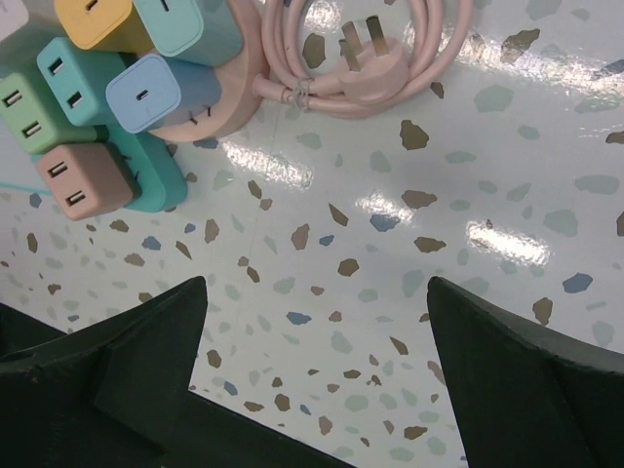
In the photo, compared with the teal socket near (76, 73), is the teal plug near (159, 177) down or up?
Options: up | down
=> down
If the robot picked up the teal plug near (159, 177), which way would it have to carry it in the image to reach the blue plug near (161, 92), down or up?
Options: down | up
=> up
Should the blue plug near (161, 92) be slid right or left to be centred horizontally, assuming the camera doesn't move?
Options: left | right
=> right
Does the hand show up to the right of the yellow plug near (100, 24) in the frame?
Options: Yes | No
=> Yes
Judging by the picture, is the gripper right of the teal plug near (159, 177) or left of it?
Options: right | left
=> right
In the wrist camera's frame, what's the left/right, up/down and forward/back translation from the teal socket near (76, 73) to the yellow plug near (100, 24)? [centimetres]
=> right: 1.9 centimeters; up: 1.8 centimeters; back: 1.1 centimeters
